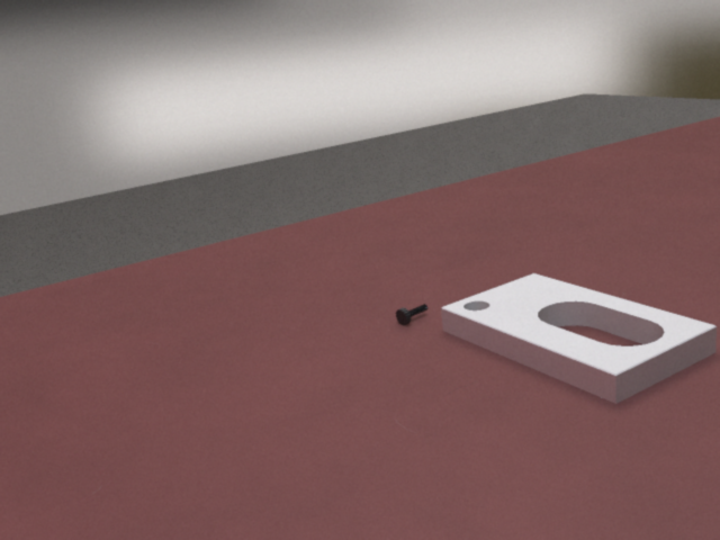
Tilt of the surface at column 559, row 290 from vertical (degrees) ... 90°
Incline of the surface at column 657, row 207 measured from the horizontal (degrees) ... 0°
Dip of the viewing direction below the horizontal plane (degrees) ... 18°
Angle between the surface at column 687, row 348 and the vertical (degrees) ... 1°
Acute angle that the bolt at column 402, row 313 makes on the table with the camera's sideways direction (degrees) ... 39°
